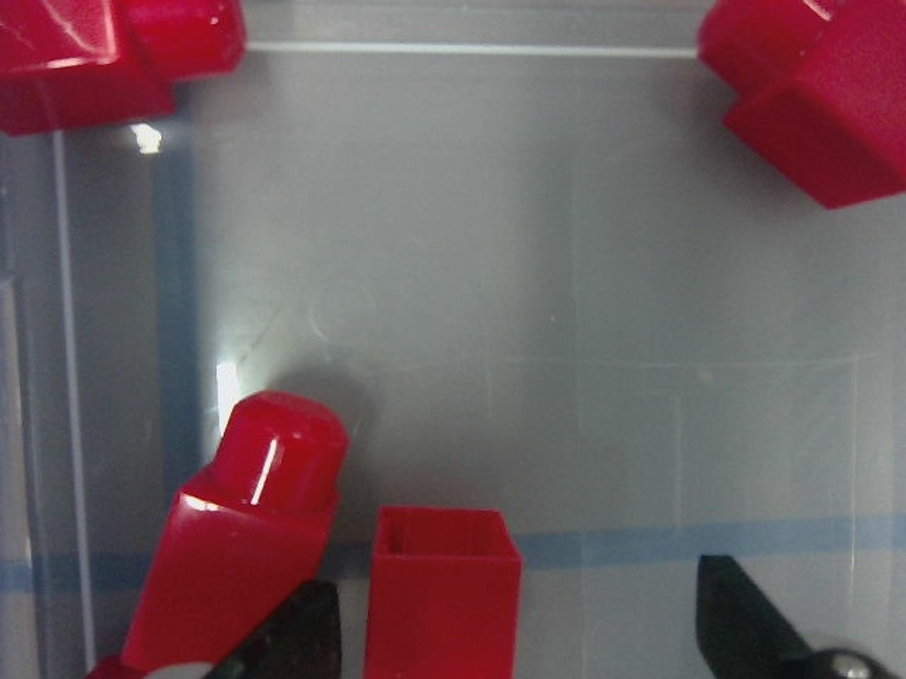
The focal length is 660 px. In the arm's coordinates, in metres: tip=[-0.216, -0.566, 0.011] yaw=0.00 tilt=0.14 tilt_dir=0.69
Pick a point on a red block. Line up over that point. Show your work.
Red block: at (439, 594)
Spot straight below the gripper: (507, 577)
Gap right in the image ≈ -0.019 m
Gap up in the image ≈ 0.007 m, after correcting for the viewing angle (in raw pixels, the point is below the landing spot)
Image right, in the arm's axes = (cos(yaw), sin(yaw)) = (cos(0.00), sin(0.00)) = (1.000, 0.000)
Image up, in the arm's axes = (-sin(yaw), cos(yaw)) = (0.000, 1.000)
Move = gap right * image right + gap up * image up = -0.019 * (1.000, 0.000) + 0.007 * (0.000, 1.000) = (-0.019, 0.007) m
Target = tip + move = (-0.216, -0.566) + (-0.019, 0.007) = (-0.235, -0.559) m
Length of the move = sqrt((-0.019)^2 + 0.007^2) = 0.02025 m
Lined up before the move (within 0.02 m)? 0.02025 >= 0.02, so no
